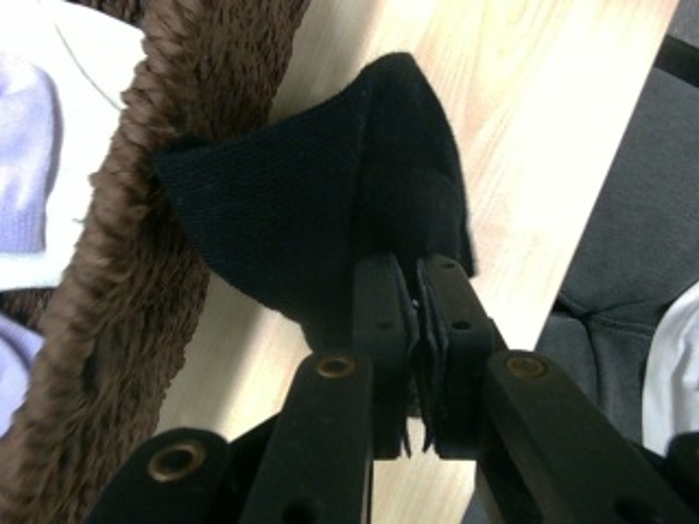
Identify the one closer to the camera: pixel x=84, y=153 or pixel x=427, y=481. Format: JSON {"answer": "pixel x=84, y=153"}
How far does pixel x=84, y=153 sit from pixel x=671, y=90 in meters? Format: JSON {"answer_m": 0.37}
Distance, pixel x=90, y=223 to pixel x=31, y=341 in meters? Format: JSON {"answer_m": 0.14}
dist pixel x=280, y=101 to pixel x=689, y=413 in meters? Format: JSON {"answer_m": 0.32}
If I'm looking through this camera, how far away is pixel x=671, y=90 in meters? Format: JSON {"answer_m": 0.33}
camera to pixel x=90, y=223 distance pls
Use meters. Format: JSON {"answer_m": 0.08}
